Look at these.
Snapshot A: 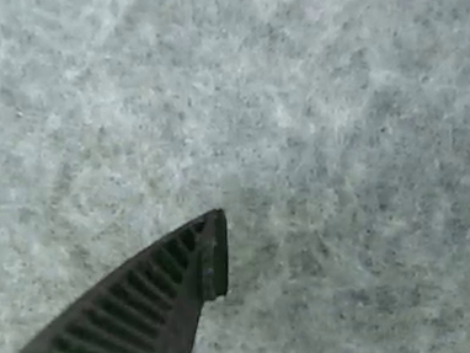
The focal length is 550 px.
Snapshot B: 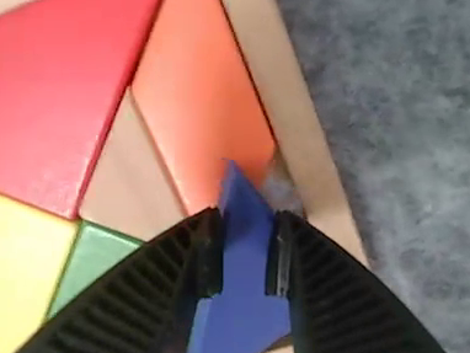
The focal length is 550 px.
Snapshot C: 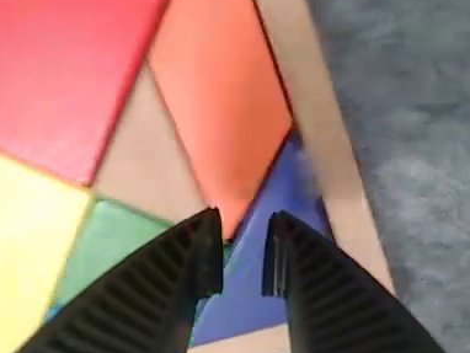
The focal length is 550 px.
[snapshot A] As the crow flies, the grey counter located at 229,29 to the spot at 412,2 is 4.3 cm.
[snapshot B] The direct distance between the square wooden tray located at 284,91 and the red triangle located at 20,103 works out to 5.8 cm.
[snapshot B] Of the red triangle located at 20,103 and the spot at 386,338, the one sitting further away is the red triangle located at 20,103.
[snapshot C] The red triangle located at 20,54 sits 13.1 cm from the camera.
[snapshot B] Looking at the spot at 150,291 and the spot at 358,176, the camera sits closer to the spot at 150,291.
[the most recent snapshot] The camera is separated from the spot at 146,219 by 14.8 cm.
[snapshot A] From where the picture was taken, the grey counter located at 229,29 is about 12.5 cm away.
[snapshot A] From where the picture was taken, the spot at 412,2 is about 12.5 cm away.
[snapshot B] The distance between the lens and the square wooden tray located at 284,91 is 11.6 cm.
